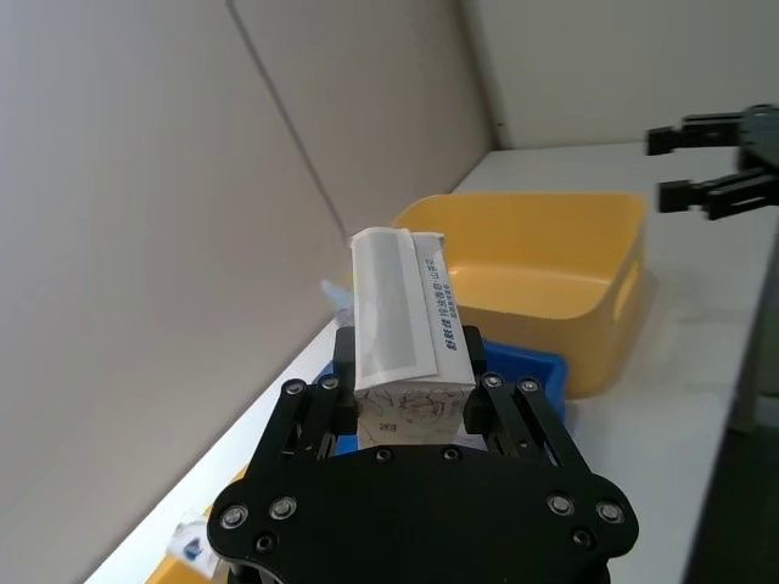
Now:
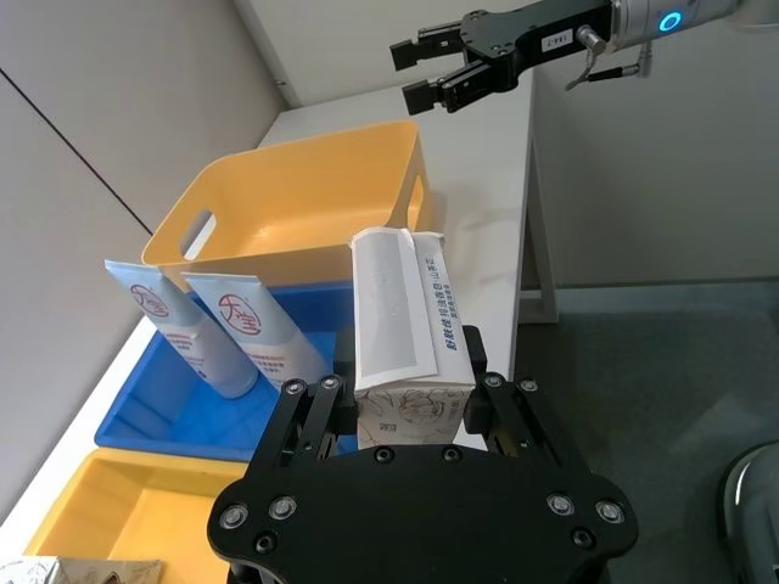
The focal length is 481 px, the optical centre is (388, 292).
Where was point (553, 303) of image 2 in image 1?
[751, 410]
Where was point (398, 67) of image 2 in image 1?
[650, 153]
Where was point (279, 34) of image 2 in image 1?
[510, 78]
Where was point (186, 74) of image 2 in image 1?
[417, 109]
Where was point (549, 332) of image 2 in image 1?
[736, 443]
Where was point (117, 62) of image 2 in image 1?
[364, 96]
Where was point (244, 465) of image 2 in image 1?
hidden
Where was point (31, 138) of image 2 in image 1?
[285, 155]
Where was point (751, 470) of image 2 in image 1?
out of view
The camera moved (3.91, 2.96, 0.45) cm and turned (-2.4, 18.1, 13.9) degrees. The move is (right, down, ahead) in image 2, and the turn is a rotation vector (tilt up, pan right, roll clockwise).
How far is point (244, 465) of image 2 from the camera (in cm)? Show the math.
Same point in image 1: hidden, so can't triangulate
Depth by eye ~ 35.6 cm
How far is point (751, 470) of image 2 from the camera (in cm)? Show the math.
Same point in image 1: out of view, so can't triangulate
Depth by eye ~ 83.3 cm
